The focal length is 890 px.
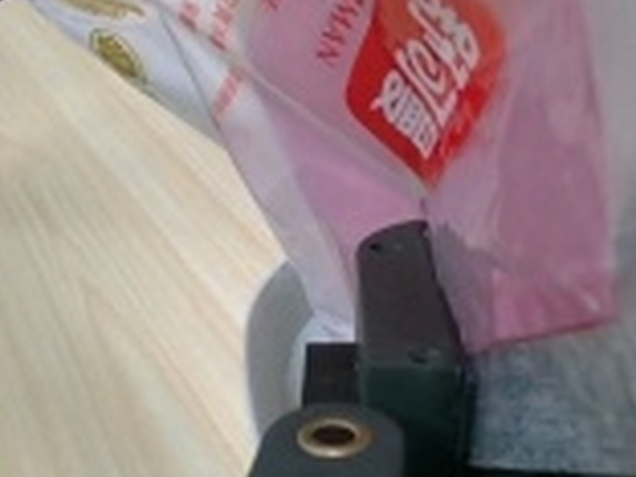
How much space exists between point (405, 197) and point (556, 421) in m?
0.05

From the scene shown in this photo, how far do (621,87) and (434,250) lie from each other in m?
0.04

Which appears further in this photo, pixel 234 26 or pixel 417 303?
pixel 234 26

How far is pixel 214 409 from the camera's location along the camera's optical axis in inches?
12.10

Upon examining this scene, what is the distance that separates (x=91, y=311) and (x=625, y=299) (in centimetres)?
32.0

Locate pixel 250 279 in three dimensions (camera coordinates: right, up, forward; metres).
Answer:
(-0.025, -0.015, 0.338)

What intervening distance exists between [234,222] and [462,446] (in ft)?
0.94

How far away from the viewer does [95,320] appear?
36.3cm

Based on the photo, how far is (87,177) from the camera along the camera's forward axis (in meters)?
0.43

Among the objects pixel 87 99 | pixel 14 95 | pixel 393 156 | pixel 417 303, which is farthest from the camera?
pixel 14 95

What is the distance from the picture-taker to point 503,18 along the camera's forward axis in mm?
79

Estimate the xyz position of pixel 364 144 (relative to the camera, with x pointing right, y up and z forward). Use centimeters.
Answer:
(0.6, 1.2, 11.8)

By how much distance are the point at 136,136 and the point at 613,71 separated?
1.254 ft

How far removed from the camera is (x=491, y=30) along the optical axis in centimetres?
8.1

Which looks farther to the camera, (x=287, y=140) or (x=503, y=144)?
(x=287, y=140)

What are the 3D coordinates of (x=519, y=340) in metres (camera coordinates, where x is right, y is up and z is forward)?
(0.018, -0.009, 0.077)

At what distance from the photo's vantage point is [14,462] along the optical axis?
0.33 meters

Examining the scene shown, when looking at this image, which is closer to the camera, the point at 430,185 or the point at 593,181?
the point at 593,181

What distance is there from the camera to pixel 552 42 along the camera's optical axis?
7.3 centimetres

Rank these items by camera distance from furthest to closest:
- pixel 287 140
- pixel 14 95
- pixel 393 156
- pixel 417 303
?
1. pixel 14 95
2. pixel 287 140
3. pixel 393 156
4. pixel 417 303

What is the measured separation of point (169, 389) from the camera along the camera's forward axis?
32.1cm

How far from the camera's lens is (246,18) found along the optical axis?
123 millimetres

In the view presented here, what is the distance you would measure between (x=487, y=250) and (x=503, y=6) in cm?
2.2
